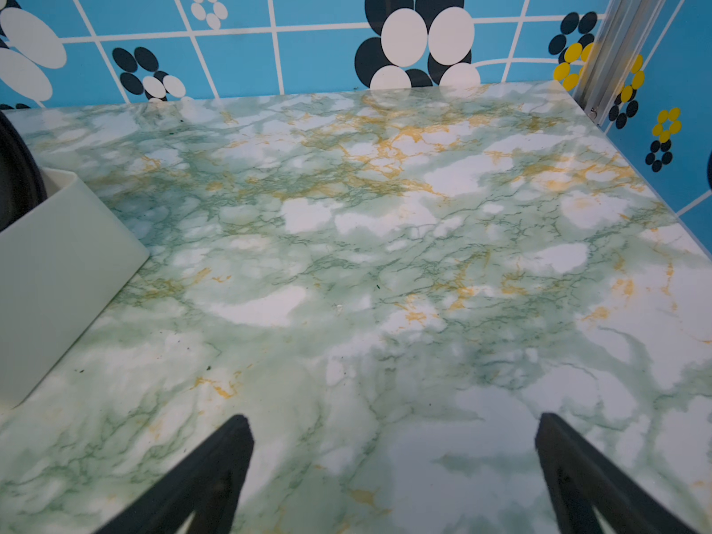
Depth estimate for the spot at pixel (475, 63), please.
Answer: Approx. 38 centimetres
I need to know which is nearer the camera, the spot at pixel (102, 157) or the spot at pixel (209, 240).
Answer: The spot at pixel (209, 240)
Would you say the spot at pixel (571, 115) sits under 70 centimetres away from the camera? (Y/N)
Answer: Y
which one is more distant the spot at pixel (603, 248) or the spot at pixel (501, 462)
Answer: The spot at pixel (603, 248)
What's the depth of the spot at pixel (495, 419) in this frame?
Answer: Approx. 16 centimetres
